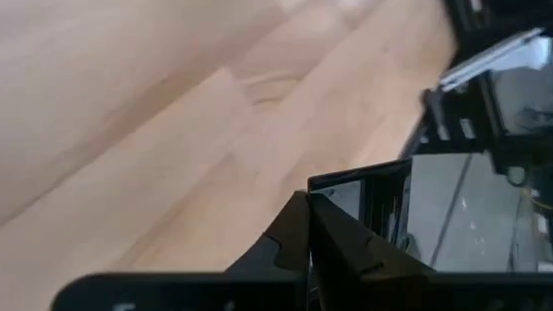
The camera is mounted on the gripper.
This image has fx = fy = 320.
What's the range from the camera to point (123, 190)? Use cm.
16.9

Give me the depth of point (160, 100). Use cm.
18.5

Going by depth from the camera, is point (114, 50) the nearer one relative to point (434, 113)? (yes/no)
Yes.

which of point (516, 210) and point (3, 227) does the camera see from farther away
point (516, 210)

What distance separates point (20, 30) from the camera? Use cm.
14.4

